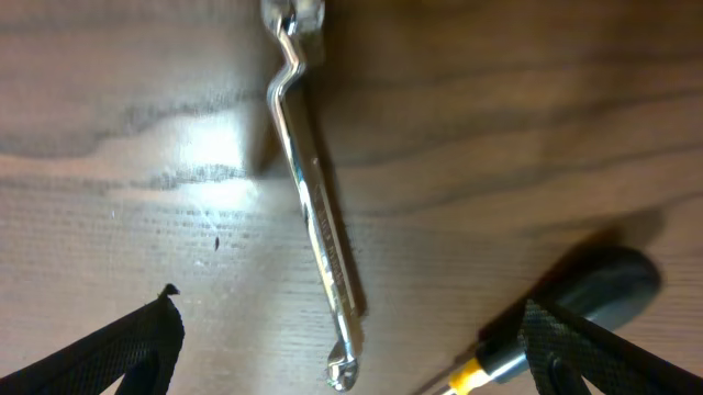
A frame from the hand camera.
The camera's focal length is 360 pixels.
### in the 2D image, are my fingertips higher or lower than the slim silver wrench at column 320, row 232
Lower

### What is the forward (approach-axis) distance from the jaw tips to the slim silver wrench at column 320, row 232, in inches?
1.3 inches

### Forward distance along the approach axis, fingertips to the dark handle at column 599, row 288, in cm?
2.7 centimetres

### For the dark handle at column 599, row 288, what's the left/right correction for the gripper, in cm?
Right by 8.7 centimetres

